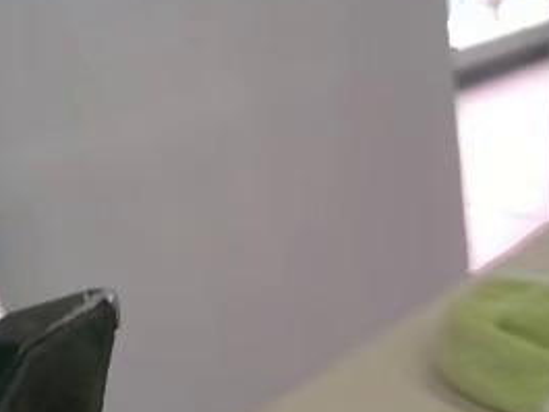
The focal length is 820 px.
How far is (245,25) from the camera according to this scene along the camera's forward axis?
2.619 feet

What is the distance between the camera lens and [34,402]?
74 mm

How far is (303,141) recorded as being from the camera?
87.5 cm

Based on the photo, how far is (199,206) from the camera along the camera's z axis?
0.80 meters

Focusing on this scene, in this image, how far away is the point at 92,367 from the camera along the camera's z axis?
0.09 m

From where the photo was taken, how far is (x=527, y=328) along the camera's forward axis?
617 millimetres

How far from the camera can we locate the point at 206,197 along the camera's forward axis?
806mm

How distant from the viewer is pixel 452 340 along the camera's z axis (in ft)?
2.15
